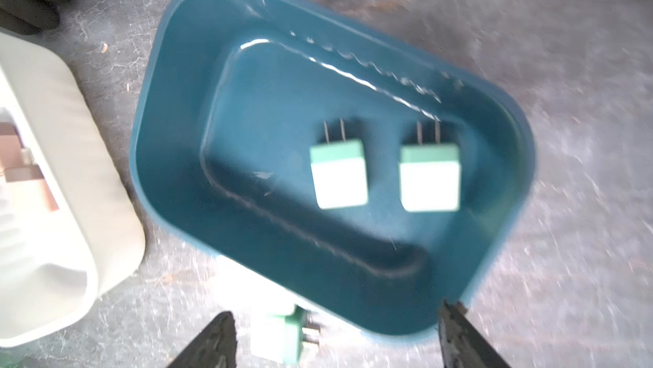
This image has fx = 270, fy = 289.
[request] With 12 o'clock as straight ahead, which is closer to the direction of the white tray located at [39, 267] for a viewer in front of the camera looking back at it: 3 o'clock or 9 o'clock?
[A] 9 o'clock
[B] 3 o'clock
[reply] B
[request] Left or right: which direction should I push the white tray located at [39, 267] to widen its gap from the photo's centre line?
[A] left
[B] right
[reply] A
